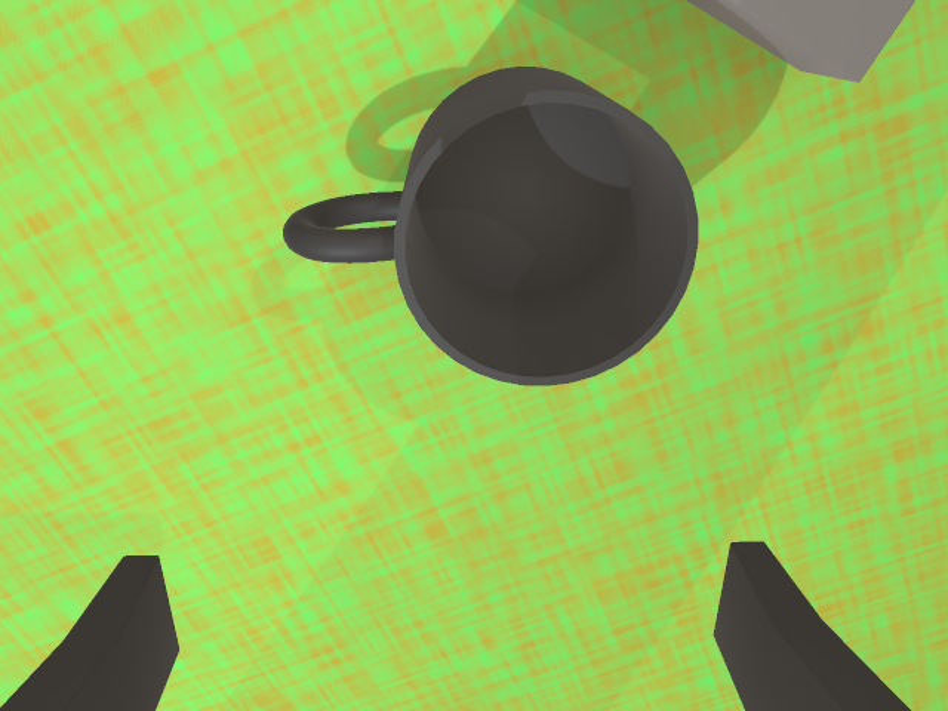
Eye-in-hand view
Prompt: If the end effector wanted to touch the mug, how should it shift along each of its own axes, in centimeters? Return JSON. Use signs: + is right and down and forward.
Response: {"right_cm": 3.0, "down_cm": -1.4, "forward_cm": 17.4}

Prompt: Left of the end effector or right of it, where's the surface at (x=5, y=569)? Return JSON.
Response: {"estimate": "left"}

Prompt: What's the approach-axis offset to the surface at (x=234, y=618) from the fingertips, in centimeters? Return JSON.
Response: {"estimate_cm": 17.6}

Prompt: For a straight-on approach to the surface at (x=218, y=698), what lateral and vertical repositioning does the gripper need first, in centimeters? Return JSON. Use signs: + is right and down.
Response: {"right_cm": -11.7, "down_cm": 22.6}

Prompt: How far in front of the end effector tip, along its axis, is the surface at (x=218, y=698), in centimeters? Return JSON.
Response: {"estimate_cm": 17.5}

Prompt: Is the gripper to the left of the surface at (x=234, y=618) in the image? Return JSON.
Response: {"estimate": false}

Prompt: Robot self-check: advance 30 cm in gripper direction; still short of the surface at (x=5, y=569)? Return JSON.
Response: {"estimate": false}

